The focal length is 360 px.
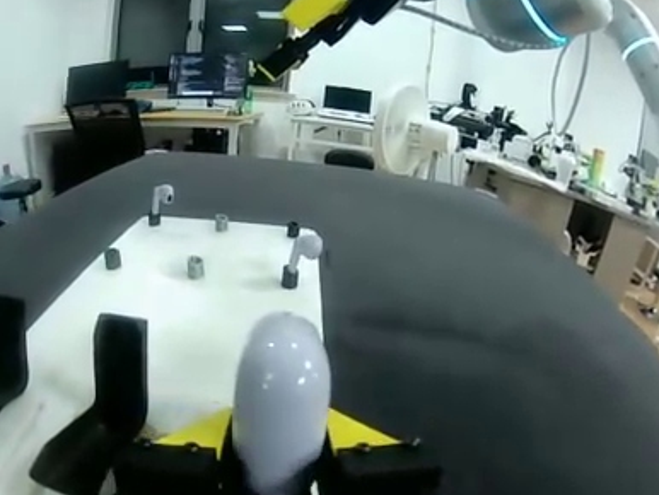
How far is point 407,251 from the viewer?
32.3cm

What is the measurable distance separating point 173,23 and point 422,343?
329.3 centimetres

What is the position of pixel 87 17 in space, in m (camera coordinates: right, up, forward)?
(-1.992, 2.113, 2.145)

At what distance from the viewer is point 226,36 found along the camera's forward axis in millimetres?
2521

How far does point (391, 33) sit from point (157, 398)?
2924 millimetres

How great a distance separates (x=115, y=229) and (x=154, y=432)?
0.23 meters

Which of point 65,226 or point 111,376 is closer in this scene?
point 111,376

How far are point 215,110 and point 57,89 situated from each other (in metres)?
1.46

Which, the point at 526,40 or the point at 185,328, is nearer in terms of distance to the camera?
the point at 185,328

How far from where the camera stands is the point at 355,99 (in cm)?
240.7

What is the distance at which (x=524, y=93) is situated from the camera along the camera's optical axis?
2.44 meters

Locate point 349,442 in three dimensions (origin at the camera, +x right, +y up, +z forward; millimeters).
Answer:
(7, -53, 87)

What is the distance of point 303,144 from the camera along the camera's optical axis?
231.2 cm

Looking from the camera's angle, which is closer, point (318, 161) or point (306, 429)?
point (306, 429)

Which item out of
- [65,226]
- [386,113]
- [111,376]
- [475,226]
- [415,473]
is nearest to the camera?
[415,473]

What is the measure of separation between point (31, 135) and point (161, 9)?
1.54 metres

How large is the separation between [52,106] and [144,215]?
2863 mm

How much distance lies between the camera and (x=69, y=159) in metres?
2.25

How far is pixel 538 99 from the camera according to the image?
2.44 m

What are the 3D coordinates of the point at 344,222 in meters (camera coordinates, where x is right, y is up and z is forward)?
(0.015, 0.025, 0.368)

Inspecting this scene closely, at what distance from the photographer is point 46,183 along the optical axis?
2182mm

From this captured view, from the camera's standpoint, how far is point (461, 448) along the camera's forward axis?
131 mm

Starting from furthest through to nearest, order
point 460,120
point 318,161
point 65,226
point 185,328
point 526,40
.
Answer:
point 318,161, point 460,120, point 526,40, point 65,226, point 185,328
